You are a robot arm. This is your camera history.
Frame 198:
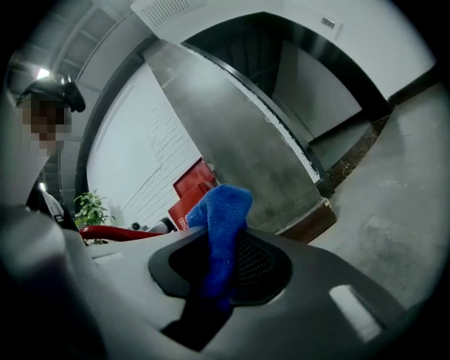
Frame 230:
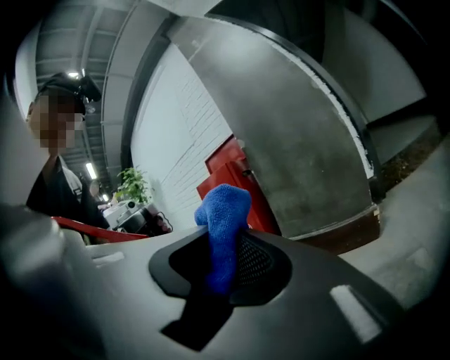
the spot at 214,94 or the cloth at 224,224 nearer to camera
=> the cloth at 224,224
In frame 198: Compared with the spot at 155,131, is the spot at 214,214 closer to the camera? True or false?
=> true
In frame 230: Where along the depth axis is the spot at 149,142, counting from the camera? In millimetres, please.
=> 1575 millimetres
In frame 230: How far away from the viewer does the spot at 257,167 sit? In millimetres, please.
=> 427 millimetres
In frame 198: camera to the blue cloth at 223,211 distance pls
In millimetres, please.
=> 81 millimetres
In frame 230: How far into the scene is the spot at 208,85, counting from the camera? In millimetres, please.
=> 484 millimetres
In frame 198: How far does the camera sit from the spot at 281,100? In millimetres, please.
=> 3344 millimetres
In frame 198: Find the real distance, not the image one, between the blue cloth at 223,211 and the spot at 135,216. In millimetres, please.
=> 1530 millimetres
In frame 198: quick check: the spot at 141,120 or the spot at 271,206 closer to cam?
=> the spot at 271,206
